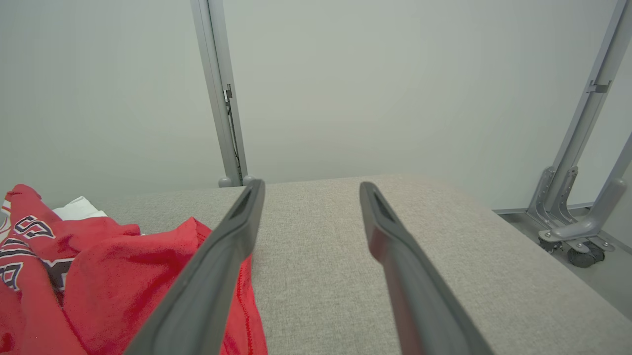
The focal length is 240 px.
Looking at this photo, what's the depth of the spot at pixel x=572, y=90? Around 64.7cm
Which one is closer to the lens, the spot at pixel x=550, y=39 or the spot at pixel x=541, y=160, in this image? The spot at pixel x=550, y=39
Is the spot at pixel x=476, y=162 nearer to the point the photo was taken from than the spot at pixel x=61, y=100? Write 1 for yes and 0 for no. 0
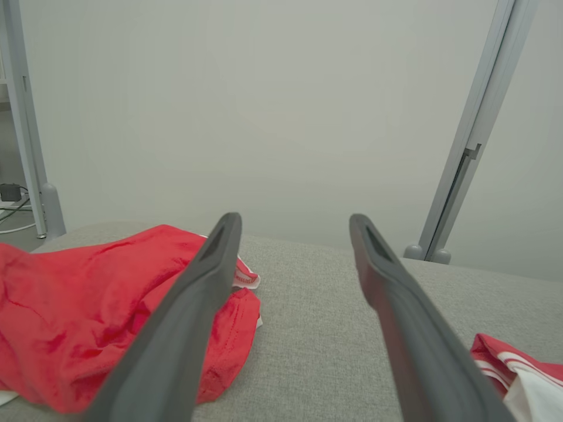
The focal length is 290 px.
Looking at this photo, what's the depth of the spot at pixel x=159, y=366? Around 6.1cm
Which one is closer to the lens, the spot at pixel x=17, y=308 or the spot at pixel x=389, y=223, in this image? The spot at pixel x=17, y=308
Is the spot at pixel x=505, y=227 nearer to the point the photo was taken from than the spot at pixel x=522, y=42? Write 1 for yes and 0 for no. 0
